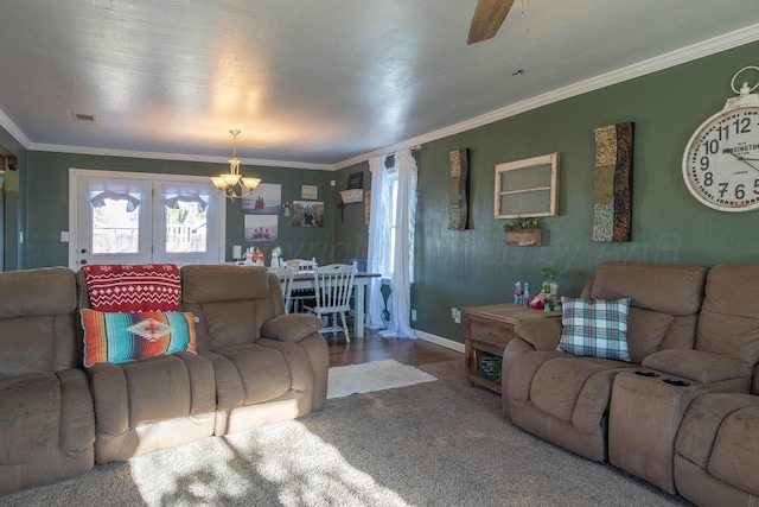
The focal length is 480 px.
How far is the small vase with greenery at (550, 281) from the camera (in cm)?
366.8
